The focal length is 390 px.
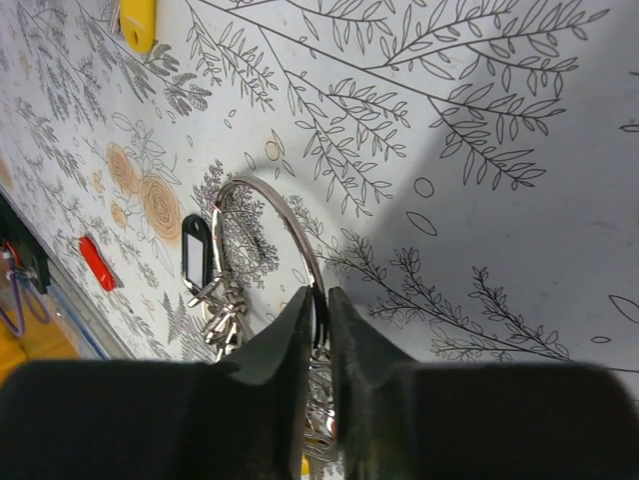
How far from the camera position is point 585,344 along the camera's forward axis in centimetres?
10.3

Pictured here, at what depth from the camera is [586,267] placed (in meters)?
0.10

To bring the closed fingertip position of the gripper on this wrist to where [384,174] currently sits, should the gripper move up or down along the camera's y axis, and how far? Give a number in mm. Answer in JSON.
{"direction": "up", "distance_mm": 41}

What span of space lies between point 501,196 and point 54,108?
28.8 centimetres

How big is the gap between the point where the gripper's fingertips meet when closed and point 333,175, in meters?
0.04

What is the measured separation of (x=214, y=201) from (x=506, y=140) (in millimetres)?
129

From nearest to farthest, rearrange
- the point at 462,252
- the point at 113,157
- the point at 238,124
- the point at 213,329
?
the point at 462,252 → the point at 238,124 → the point at 213,329 → the point at 113,157

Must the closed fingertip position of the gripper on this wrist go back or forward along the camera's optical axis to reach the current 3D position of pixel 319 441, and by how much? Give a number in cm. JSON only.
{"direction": "forward", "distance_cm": 4.0}

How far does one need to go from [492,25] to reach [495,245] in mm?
55

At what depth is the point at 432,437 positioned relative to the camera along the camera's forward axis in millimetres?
30

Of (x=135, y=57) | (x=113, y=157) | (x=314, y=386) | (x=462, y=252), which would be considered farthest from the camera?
(x=113, y=157)

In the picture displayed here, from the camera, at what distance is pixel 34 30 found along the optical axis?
0.24 meters

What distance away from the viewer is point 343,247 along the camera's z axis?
0.14m

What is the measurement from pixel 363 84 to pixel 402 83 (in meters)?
0.01

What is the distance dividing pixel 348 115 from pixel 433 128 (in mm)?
28

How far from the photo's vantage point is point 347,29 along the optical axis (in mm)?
113

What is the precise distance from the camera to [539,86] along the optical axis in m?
0.09

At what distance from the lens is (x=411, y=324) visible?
0.449ft

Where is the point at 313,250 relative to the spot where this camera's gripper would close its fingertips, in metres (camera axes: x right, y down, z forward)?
(-0.003, -0.016, 0.005)

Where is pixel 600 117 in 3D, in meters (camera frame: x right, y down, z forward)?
(0.061, -0.028, 0.085)

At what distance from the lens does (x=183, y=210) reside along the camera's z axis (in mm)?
204

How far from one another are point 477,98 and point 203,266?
15.5 centimetres

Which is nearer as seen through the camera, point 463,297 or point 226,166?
point 463,297

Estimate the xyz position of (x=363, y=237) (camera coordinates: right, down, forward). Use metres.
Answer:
(0.014, -0.002, 0.137)

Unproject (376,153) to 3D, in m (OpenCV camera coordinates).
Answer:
(0.017, -0.028, 0.122)

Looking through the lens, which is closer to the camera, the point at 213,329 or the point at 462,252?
the point at 462,252
